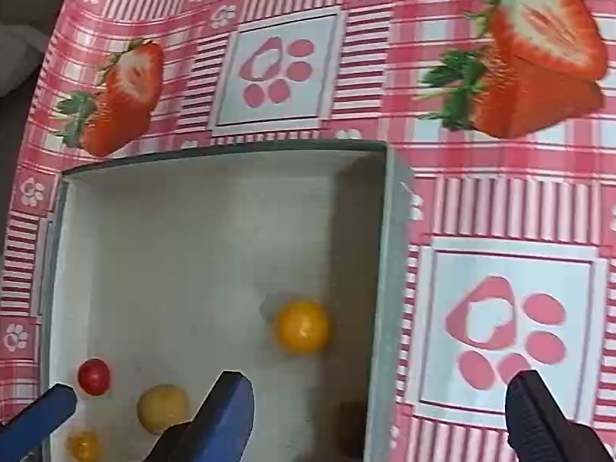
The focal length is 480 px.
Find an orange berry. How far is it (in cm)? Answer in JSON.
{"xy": [302, 325], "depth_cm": 18.6}
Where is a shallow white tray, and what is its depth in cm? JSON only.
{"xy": [390, 273], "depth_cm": 17.2}
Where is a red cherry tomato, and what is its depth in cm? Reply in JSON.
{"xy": [93, 376], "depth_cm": 24.0}
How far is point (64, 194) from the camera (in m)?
0.241
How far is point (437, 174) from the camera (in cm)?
19.8
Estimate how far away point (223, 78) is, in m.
0.250
